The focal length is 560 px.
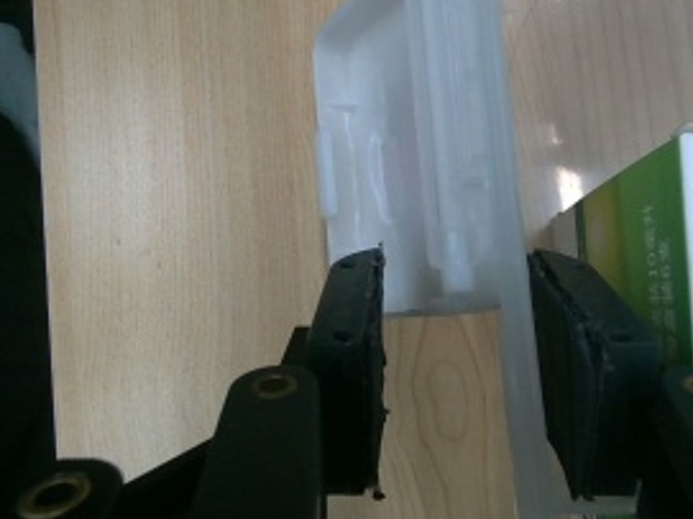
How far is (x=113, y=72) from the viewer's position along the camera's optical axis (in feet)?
0.650

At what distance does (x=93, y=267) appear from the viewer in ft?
0.639

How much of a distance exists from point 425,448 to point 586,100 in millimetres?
121

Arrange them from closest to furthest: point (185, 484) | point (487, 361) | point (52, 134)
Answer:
1. point (185, 484)
2. point (487, 361)
3. point (52, 134)

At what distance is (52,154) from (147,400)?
0.292 ft

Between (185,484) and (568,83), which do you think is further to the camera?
(568,83)

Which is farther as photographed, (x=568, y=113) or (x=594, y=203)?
(x=568, y=113)

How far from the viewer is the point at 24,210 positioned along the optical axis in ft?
0.895

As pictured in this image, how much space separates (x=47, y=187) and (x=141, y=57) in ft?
0.178

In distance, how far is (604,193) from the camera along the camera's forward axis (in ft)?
0.369

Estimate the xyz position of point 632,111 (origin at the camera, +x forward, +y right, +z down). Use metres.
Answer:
(0.165, 0.090, -0.047)

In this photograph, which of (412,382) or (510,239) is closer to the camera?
(510,239)

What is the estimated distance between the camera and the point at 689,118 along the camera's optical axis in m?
0.162

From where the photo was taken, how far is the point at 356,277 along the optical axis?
0.092 m

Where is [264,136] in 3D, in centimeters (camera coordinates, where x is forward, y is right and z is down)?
(18.8, -2.6, -4.0)

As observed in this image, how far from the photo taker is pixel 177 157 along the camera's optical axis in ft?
0.631

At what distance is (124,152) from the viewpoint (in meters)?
0.196

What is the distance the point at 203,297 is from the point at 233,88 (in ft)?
0.231

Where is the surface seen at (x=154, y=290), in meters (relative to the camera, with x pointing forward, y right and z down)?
(0.191, -0.062, 0.010)

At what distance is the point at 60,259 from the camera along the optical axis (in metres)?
0.197

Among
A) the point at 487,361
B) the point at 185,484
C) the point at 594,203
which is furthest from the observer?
the point at 487,361

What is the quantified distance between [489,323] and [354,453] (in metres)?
0.103

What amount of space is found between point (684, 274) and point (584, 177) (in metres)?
0.097
